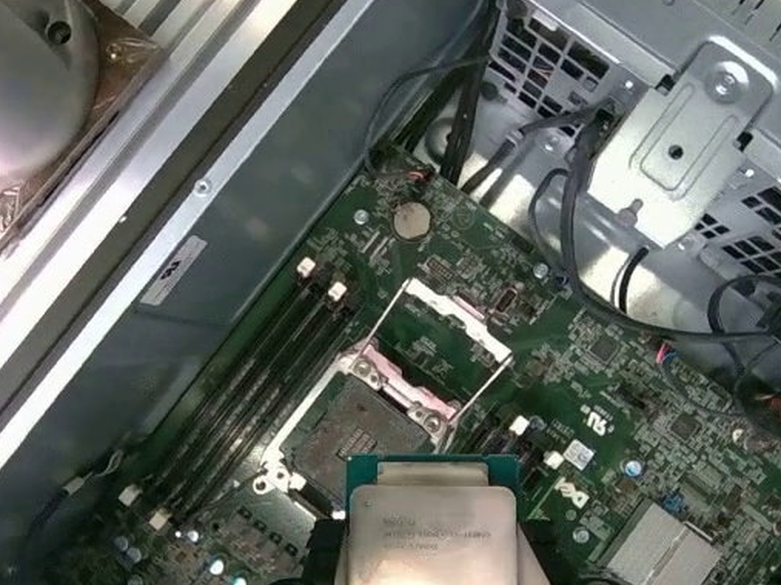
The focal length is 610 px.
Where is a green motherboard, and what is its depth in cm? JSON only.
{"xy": [606, 439], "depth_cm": 32.1}
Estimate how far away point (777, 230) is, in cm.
28.2
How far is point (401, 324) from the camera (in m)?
0.33
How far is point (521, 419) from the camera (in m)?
0.30
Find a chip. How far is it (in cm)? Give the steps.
Pixel: (359, 424)
Edge pixels: (323, 493), (390, 407)
Apparent size = sqrt((390 - 323)^2 + (493 - 407)^2) = 109 px
Real size ≈ 5.7 cm
Depth = focal length * real size / apparent size = 610 * 5.7 / 109 = 31.9 cm
